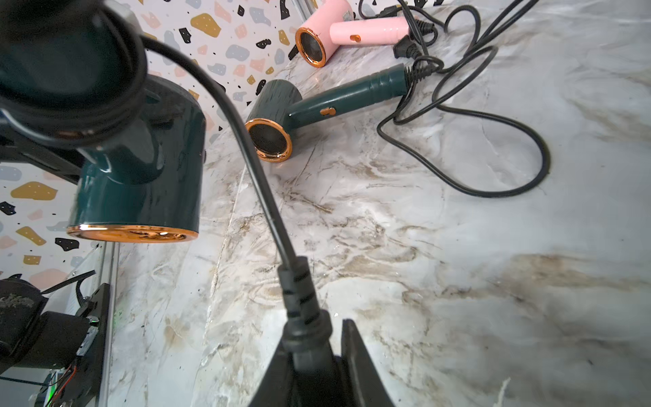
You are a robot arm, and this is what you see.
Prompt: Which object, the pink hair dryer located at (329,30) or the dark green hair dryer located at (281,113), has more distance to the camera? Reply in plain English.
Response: Looking at the pink hair dryer located at (329,30) and the dark green hair dryer located at (281,113), the one further back is the pink hair dryer.

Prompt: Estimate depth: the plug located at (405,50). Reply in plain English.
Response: The depth of the plug located at (405,50) is 33.4 centimeters.

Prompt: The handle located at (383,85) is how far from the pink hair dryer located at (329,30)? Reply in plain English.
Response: The pink hair dryer located at (329,30) and the handle located at (383,85) are 24.0 centimeters apart.

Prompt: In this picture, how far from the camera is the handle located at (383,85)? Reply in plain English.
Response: Measured from the camera, the handle located at (383,85) is 27.6 centimeters away.

